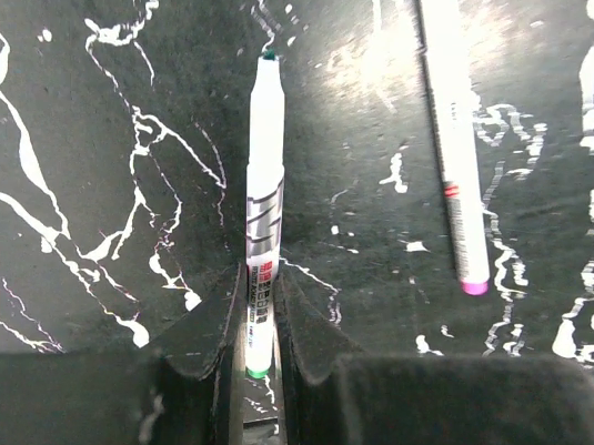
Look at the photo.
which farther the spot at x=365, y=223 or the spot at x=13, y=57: the spot at x=365, y=223
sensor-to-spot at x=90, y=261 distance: 17.4 centimeters
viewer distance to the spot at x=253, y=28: 13.1 centimeters
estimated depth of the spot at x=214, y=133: 14.8 centimeters
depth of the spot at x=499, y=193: 16.7 centimeters
